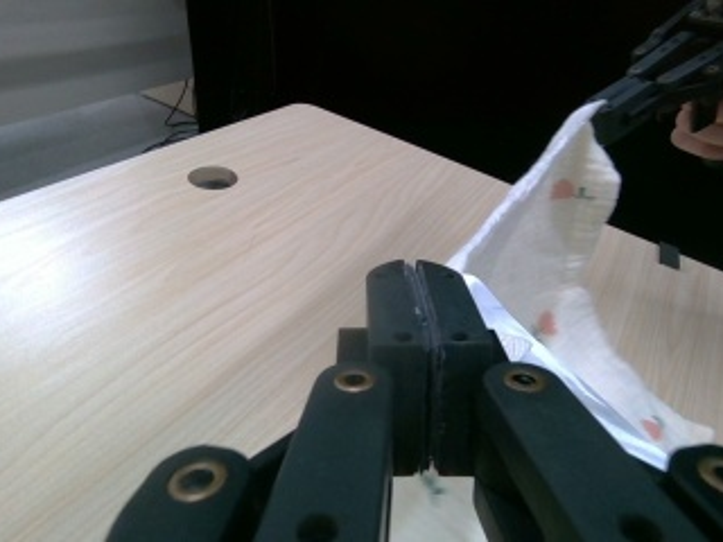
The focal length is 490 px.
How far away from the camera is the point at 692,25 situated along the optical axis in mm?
296

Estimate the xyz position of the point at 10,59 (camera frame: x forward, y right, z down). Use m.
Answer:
(1.277, -0.919, -0.553)

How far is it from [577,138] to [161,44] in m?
1.688

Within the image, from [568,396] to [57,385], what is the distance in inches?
12.25

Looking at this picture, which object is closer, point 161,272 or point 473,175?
point 161,272

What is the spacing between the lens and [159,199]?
1.494ft

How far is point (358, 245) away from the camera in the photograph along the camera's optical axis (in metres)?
0.449

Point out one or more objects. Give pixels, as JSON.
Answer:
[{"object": "cloth", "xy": [565, 226]}]

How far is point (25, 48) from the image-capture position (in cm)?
129.1

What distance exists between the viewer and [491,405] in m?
0.066

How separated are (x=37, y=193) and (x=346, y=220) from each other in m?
0.279

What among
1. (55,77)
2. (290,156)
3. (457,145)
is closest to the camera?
(290,156)

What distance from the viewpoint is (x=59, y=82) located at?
4.609 ft

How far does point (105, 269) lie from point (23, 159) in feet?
4.913

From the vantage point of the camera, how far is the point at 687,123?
0.334 meters

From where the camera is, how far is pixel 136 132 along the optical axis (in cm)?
181.0

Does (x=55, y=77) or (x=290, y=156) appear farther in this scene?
(x=55, y=77)

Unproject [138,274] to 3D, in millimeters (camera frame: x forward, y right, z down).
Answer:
(376, -170, 3)
